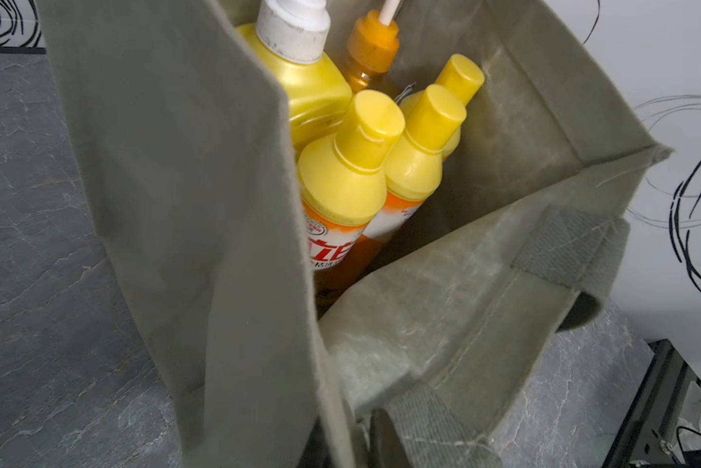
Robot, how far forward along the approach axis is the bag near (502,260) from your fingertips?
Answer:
approx. 3.0 in
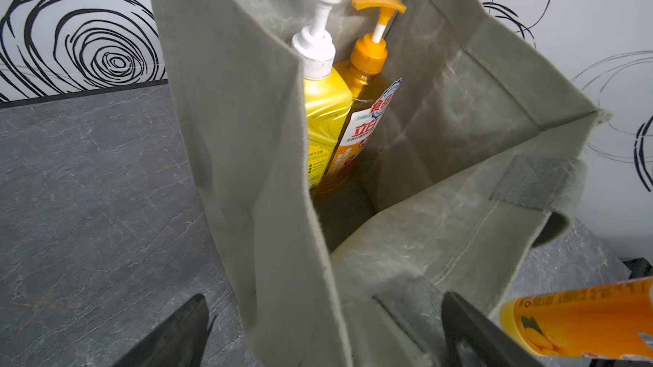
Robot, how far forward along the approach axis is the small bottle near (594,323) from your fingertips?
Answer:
approx. 2.8 in
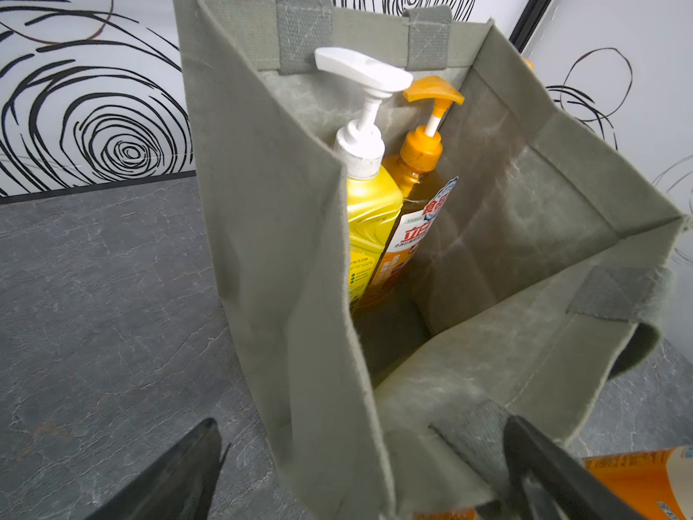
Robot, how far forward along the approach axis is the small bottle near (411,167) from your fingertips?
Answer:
approx. 8.3 in
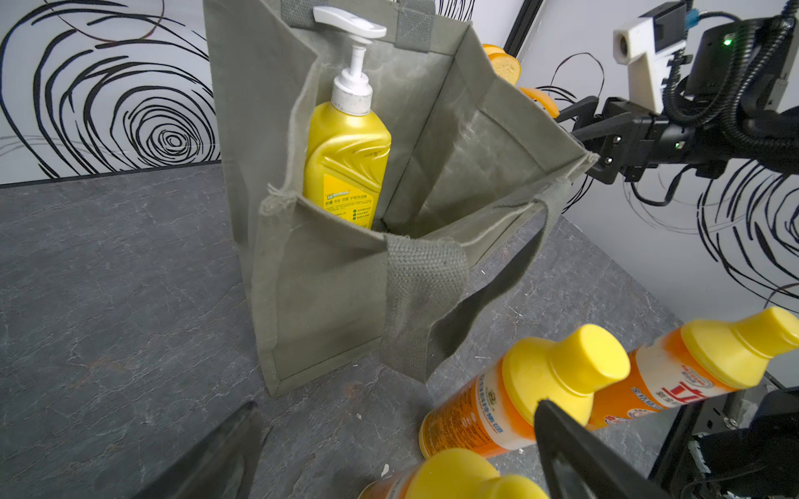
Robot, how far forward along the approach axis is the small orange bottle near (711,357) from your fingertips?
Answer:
approx. 4.0 in
